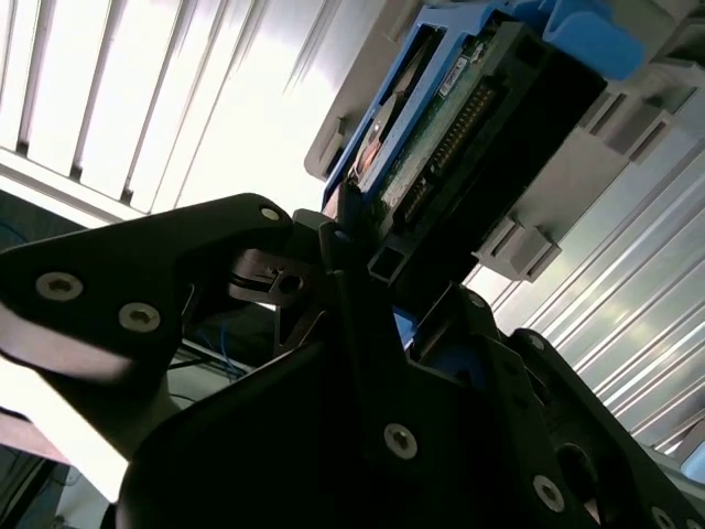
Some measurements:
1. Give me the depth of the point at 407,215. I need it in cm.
11.6 centimetres
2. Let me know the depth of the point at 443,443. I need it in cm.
7.6 centimetres
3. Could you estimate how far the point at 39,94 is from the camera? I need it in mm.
304 millimetres
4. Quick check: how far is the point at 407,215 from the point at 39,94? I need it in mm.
319 millimetres
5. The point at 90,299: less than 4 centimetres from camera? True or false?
false
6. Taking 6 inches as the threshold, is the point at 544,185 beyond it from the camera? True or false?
true
